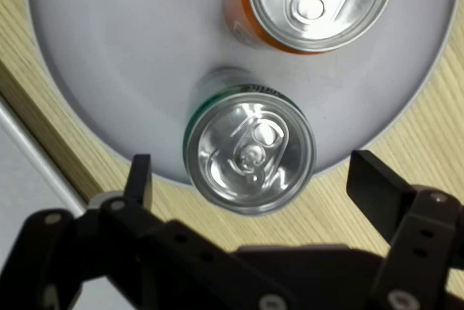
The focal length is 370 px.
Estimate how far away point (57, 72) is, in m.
0.246
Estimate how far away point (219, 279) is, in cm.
7.4
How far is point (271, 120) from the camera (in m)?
0.151
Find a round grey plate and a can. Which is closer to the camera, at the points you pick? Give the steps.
Round grey plate: at (134, 37), depth ≈ 24.6 cm
Can: at (306, 0), depth ≈ 14.1 cm
Comparison: 14.1 < 24.6
Closer: can
